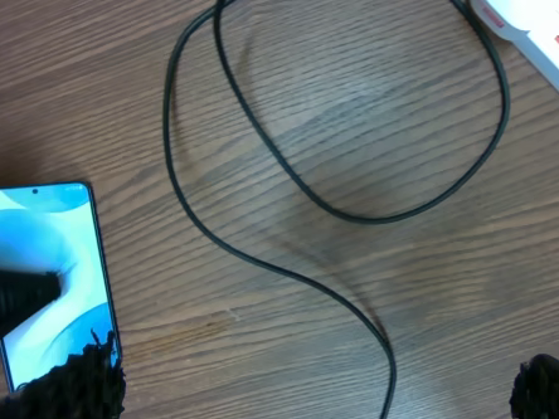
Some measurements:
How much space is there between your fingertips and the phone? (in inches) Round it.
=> I'd put it at 13 in.
